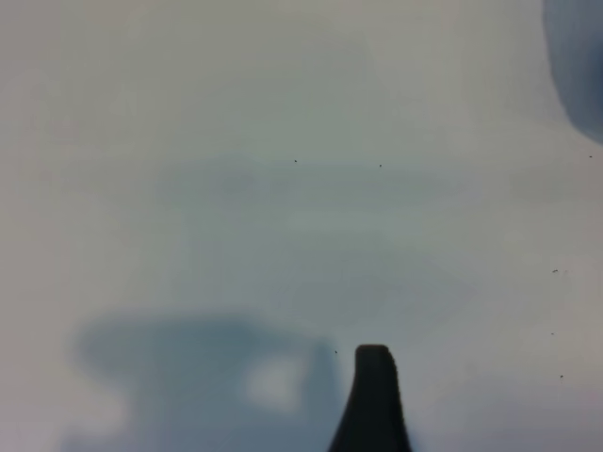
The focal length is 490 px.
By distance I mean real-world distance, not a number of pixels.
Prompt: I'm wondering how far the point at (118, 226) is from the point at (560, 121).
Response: 0.220m

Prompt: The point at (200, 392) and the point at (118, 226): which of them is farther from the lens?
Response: the point at (118, 226)

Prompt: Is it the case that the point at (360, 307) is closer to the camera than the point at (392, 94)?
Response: yes

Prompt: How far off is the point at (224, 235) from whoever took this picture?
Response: 0.221m

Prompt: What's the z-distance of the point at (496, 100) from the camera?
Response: 0.253m

